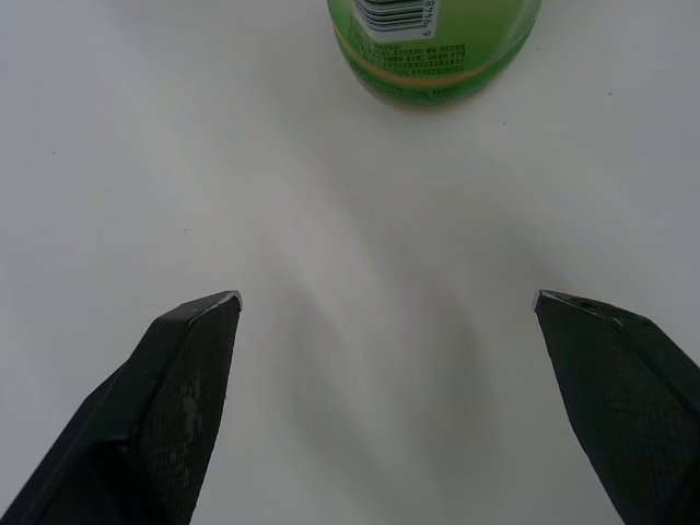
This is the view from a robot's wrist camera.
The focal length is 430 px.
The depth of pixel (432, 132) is 5.3 inches.
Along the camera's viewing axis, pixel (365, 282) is 5.3 inches out.
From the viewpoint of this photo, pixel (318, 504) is 5.0 inches away.
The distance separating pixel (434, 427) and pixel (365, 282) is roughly 1.9 inches.
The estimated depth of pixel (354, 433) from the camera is 5.1 inches.
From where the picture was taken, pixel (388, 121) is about 5.4 inches away.
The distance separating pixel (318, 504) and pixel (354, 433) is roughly 0.9 inches.
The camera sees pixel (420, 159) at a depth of 5.3 inches.
